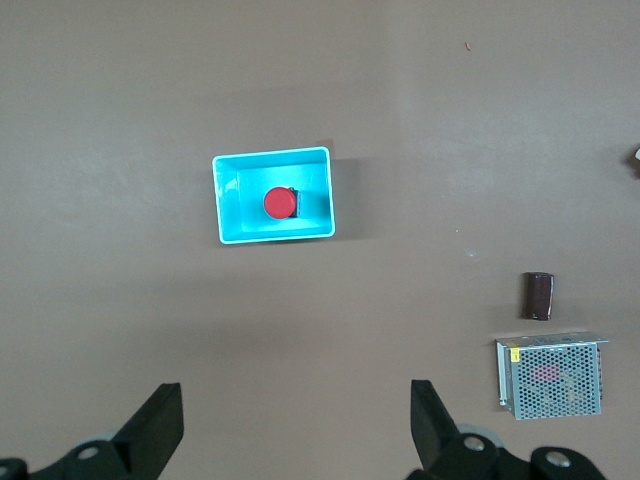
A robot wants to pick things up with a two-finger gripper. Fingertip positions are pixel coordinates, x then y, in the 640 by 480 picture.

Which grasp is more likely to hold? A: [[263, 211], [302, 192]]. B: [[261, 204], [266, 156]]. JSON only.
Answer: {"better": "A", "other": "slips"}

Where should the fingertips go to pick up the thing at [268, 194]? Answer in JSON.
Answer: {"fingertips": [[281, 227], [285, 180]]}

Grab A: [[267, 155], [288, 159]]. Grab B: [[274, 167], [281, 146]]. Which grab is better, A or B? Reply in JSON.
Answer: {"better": "B", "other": "too_narrow"}

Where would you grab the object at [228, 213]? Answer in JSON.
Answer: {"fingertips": [[273, 147], [275, 168]]}

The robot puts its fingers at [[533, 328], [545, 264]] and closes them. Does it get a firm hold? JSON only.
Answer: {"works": true}

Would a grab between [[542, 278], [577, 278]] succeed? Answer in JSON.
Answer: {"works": false, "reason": "finger_hits_object"}

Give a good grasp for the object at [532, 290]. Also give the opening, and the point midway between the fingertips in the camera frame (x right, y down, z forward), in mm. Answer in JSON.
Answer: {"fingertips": [[519, 295], [553, 296]], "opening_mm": 46, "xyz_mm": [290, 71, 524]}

